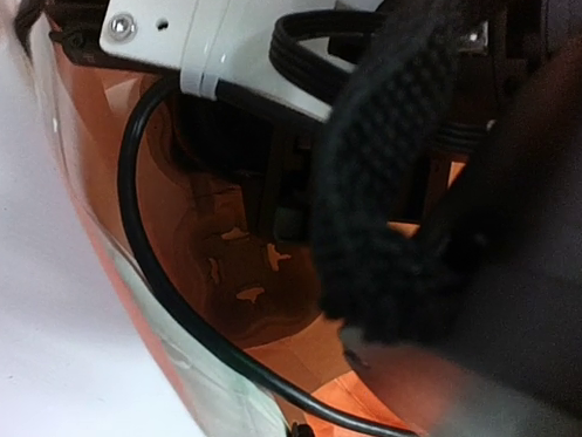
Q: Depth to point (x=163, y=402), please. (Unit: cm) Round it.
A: 29
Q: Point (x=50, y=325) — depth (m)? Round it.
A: 0.26
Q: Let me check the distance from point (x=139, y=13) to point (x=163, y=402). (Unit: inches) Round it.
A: 12
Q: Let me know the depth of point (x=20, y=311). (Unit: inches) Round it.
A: 10
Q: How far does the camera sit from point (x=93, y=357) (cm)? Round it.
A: 27
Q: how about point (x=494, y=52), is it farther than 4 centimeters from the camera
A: Yes
